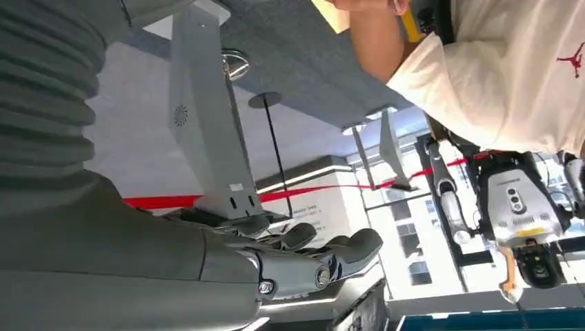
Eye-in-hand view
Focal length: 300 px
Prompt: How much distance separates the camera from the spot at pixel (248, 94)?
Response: It's roughly 241 cm from the lens.

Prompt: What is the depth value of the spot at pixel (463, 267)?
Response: 516 cm or so.

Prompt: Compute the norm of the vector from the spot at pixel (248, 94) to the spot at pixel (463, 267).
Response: About 490 cm, straight-line.

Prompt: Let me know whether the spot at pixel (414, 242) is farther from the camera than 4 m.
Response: yep

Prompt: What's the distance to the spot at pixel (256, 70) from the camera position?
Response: Depth: 205 cm.

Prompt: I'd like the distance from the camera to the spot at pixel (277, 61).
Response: 200 cm or so.

